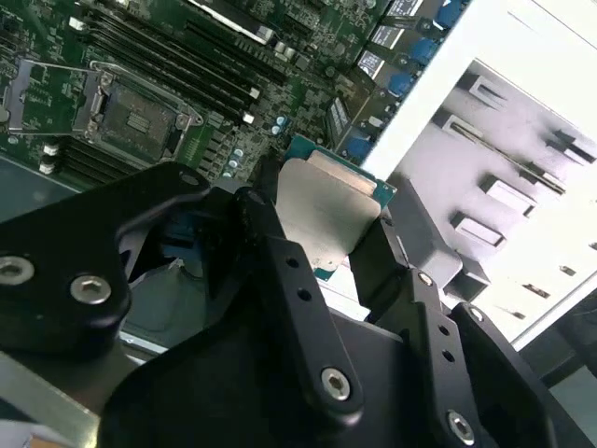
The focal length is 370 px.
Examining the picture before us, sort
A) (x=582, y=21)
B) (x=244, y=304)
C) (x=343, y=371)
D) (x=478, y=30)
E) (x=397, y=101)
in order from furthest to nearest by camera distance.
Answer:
(x=582, y=21), (x=397, y=101), (x=478, y=30), (x=244, y=304), (x=343, y=371)

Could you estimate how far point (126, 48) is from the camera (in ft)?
0.989

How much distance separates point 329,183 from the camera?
137 millimetres

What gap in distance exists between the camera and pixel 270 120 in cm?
33.2

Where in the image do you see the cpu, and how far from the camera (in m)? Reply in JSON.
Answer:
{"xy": [326, 211], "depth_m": 0.142}

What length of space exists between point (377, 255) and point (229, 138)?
9.51 inches

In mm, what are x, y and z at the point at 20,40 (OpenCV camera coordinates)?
(-229, -150, 303)

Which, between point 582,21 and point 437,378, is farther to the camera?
point 582,21

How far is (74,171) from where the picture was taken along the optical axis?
0.356 metres

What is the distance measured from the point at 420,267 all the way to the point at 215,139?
0.209 m

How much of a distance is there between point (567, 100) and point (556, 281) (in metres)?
0.219

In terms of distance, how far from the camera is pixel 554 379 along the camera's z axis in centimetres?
170.8

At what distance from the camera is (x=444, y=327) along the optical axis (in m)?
0.093

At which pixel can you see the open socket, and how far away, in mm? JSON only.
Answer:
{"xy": [136, 118], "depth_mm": 331}

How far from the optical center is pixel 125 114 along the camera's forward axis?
1.075 feet

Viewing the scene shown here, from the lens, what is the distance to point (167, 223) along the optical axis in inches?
3.86

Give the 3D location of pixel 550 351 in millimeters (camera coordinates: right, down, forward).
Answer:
(1133, 577, 1630)

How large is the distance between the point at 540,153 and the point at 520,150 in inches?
0.77

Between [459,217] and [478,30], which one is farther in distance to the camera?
[459,217]
